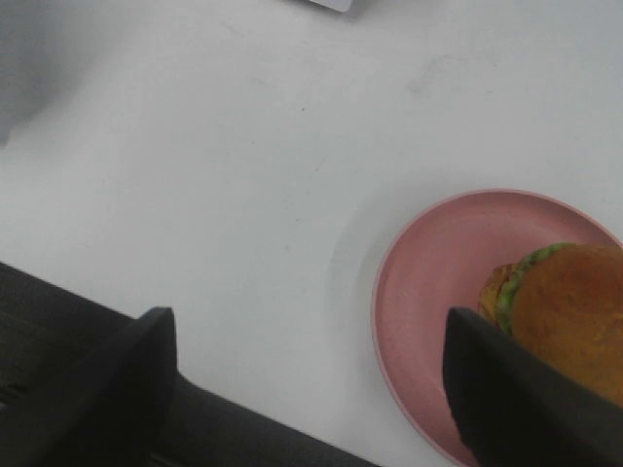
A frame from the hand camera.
Question: distance from fingertips to the pink plate at <428, 283> in inches?
Answer: About 10.1 inches

Question: Need the left-right offset of the burger at <568, 311> wrt the fingertips. (in inches)
Answer: Right: 5.7 inches

Question: How far ahead of the fingertips is the burger at <568, 311>, measured along the gripper's pointing direction in inches?
Answer: About 5.1 inches

